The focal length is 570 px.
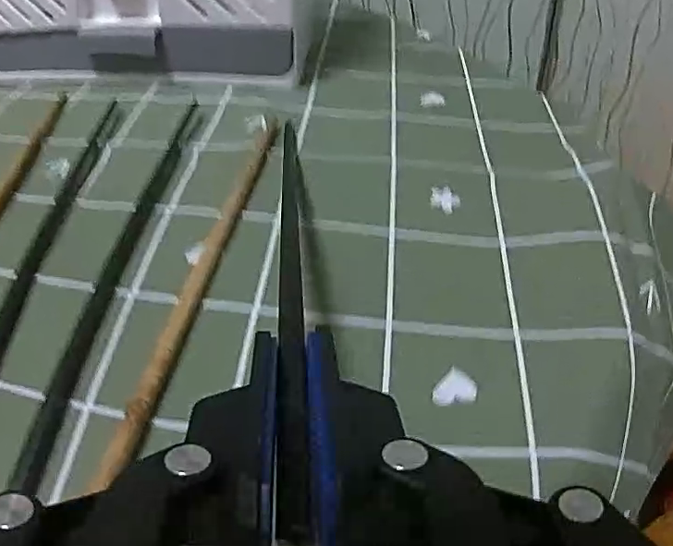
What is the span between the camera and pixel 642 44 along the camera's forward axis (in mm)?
513

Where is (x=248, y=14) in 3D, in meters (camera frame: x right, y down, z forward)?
(-0.048, -0.143, 0.289)

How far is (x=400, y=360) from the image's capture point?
19.4 cm

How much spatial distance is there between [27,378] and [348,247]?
0.13 meters

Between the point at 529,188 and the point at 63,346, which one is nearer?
the point at 63,346

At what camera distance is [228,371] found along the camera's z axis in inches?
7.38

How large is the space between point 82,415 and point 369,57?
0.29 metres

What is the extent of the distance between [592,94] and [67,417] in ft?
1.99

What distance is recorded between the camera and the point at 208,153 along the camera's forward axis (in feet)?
0.89

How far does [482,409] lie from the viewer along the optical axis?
7.11 inches

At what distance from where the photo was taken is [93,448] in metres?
0.16

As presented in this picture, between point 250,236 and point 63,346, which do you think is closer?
point 63,346

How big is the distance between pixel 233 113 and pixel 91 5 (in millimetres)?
117

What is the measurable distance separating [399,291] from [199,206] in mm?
96

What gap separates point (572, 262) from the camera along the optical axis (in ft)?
0.74

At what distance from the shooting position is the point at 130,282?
8.29 inches

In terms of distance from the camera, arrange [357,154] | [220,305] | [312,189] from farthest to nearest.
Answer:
[357,154] → [312,189] → [220,305]

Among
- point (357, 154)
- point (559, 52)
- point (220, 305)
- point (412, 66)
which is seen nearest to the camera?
point (220, 305)

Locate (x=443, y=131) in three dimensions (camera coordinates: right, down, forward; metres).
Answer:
(0.058, -0.075, 0.297)

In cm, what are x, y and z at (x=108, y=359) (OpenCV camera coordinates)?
(-7.9, 3.2, 18.7)

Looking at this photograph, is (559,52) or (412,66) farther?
(559,52)

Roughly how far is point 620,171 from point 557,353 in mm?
122

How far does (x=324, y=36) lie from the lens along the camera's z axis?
15.12 inches
